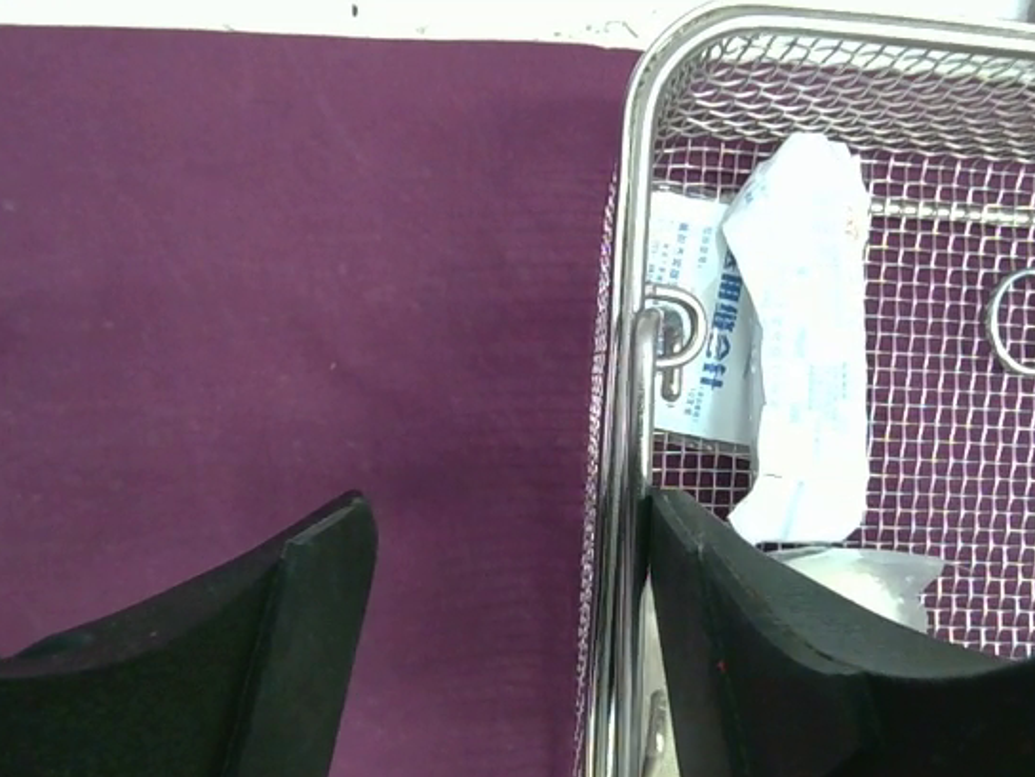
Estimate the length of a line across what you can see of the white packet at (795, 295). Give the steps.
Actual size ≈ 11.1 cm
Edge pixels: (795, 134), (795, 541)
Size in the image = 541 - 134 = 407 px
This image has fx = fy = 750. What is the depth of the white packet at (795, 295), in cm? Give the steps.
Depth = focal length * actual size / size in the image = 750 * 11.1 / 407 = 20.5 cm
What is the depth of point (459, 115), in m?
0.207
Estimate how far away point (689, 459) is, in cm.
21.4
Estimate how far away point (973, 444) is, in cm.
21.8
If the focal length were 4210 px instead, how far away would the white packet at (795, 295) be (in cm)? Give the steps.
Depth = focal length * actual size / size in the image = 4210 * 11.1 / 407 = 114.8 cm
